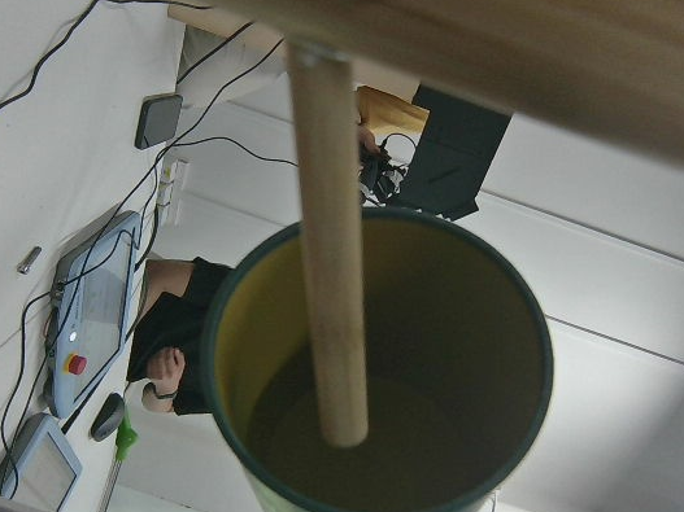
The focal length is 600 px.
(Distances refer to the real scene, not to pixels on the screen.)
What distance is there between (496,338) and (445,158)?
0.845 m

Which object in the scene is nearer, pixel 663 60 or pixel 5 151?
pixel 663 60

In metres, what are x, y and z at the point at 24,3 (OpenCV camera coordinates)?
(-0.301, -0.239, 0.575)

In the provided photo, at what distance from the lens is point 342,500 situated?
0.169 meters

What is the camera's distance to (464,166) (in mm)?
966

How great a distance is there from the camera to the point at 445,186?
0.984 meters

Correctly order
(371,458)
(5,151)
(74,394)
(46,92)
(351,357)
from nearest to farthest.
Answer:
(351,357) < (371,458) < (5,151) < (46,92) < (74,394)

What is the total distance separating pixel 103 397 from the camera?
4.067 feet

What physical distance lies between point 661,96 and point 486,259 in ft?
0.236

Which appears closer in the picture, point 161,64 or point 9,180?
point 9,180

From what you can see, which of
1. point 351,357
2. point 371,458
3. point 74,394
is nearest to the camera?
point 351,357

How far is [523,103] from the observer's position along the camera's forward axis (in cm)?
8.0

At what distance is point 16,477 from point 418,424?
0.783 m

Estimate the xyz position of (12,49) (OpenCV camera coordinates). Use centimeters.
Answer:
(-31.4, -19.6, 57.7)

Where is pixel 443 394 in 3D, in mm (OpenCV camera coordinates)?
(30, 41, 179)

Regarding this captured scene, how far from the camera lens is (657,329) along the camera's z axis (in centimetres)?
246.9

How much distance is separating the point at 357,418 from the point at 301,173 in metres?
0.059

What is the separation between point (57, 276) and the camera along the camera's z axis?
83.2 cm

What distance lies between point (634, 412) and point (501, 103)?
9.569ft

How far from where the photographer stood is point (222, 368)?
0.459 feet

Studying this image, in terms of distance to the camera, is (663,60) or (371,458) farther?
(371,458)

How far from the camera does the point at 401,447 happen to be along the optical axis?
0.586ft

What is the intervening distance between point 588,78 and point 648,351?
2.766m
